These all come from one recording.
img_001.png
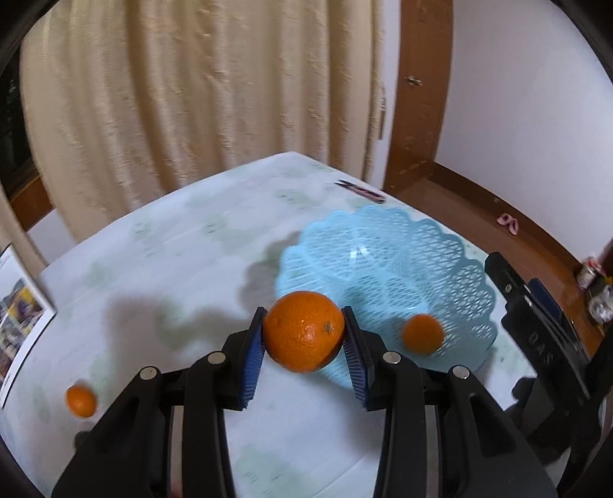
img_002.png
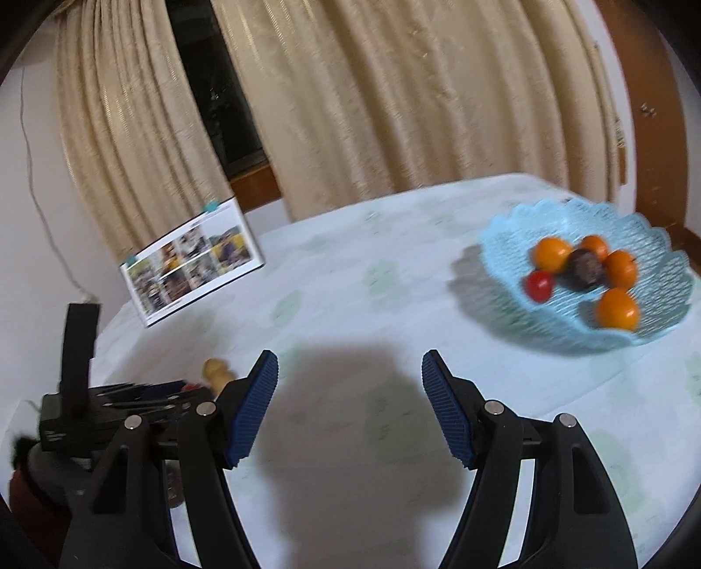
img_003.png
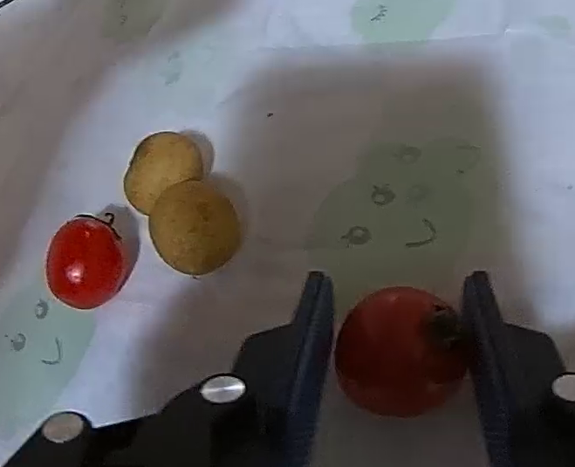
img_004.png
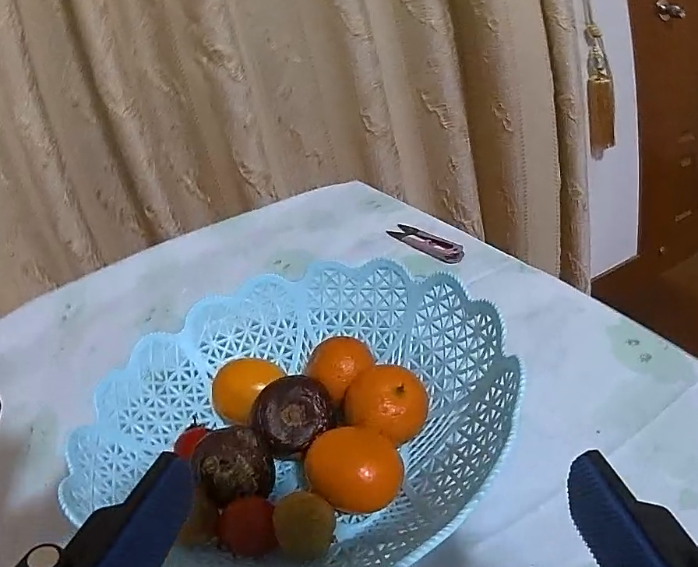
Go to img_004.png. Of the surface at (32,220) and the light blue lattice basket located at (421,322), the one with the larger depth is the surface at (32,220).
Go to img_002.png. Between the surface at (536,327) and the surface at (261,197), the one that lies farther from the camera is the surface at (261,197).
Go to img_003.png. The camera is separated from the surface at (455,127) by 6.2 inches.
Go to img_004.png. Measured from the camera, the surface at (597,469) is 3.4 inches away.
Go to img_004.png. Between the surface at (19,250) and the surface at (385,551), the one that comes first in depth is the surface at (385,551).
